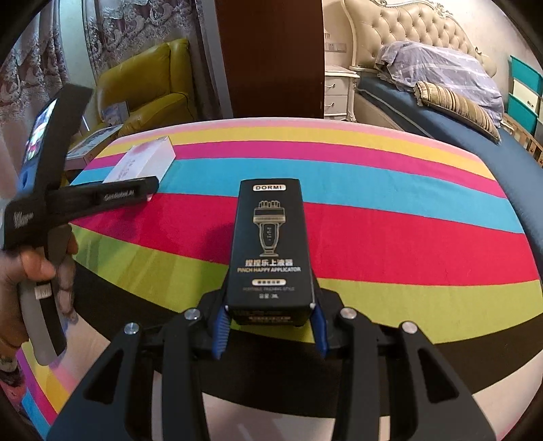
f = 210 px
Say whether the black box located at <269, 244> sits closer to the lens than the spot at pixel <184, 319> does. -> no
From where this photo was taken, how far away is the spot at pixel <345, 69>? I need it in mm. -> 1196
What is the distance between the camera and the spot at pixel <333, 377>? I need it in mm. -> 88
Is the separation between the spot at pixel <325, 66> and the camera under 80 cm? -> no
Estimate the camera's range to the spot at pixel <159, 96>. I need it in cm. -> 104
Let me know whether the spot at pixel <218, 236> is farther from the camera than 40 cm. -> no
